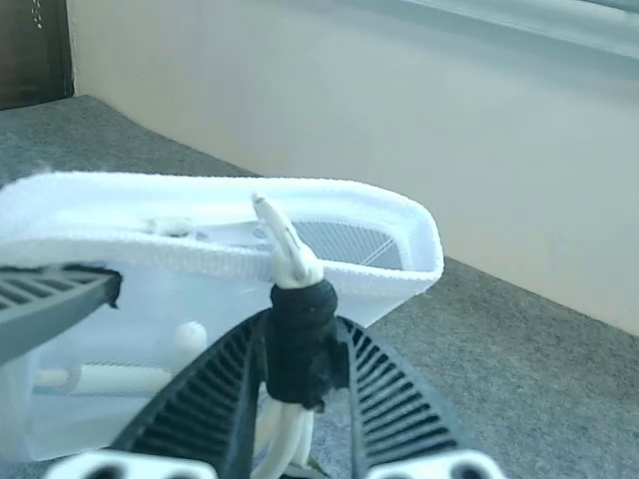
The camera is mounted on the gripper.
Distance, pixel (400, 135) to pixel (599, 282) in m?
0.258
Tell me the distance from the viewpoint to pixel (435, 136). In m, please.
0.474
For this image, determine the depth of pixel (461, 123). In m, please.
0.460
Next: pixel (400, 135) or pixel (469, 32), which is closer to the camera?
pixel (469, 32)
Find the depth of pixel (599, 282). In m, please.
0.468
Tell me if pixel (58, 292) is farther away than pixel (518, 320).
No.
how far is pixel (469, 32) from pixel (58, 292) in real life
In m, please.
0.429
